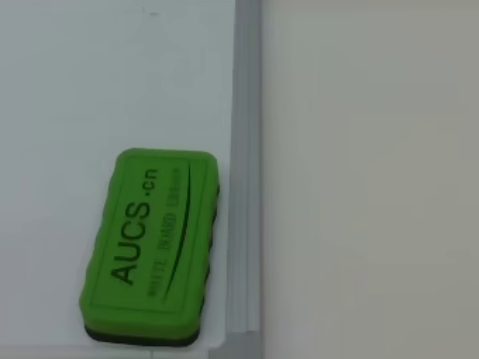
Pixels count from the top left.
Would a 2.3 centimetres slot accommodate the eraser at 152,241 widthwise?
Nope.
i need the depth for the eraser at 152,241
Maybe 42.4 centimetres.
